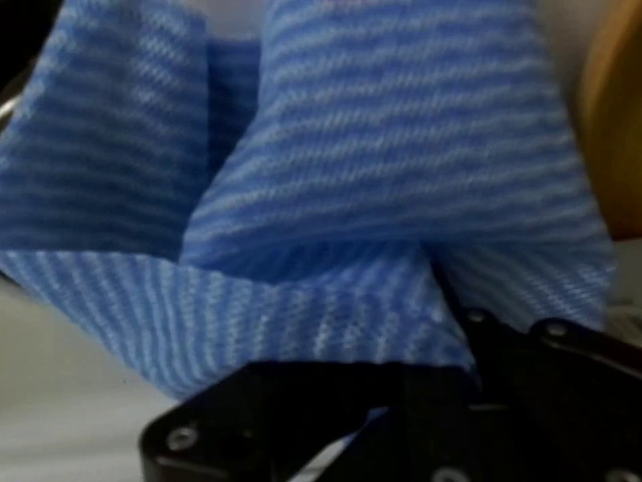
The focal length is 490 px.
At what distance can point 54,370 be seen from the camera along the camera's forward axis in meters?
0.19

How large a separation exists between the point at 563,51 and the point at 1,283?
0.20 metres

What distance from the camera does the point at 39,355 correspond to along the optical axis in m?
0.19

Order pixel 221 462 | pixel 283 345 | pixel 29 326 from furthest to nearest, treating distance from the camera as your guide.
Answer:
pixel 29 326, pixel 283 345, pixel 221 462

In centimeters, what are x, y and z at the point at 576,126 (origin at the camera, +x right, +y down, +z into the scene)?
(7.5, -3.3, 14.4)

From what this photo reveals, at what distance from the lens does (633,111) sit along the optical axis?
13.9cm

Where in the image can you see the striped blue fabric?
[402,147]

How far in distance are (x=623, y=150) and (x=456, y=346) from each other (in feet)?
0.29

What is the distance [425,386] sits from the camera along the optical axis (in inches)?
3.62

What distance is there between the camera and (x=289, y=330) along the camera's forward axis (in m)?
0.10

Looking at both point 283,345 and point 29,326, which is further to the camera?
point 29,326

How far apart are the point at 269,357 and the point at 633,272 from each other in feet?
0.50

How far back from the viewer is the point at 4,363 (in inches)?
7.27

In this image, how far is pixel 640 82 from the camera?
135mm

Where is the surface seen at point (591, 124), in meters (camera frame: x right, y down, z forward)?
(0.077, -0.033, 0.140)

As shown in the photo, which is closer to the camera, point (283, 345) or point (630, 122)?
point (283, 345)

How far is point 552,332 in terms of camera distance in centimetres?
11.8

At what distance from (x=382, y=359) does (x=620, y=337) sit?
4.39 inches
